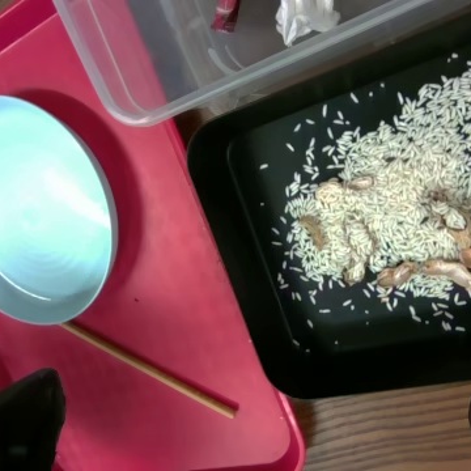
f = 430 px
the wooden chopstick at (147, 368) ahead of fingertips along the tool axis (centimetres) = 21
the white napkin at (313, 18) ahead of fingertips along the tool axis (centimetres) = 18
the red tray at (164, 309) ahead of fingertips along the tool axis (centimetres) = 21
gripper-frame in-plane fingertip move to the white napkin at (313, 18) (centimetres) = right 2 and up 8
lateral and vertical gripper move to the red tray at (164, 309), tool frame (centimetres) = left 8 and down 12
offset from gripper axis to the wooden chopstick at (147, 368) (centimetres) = left 10 and down 18
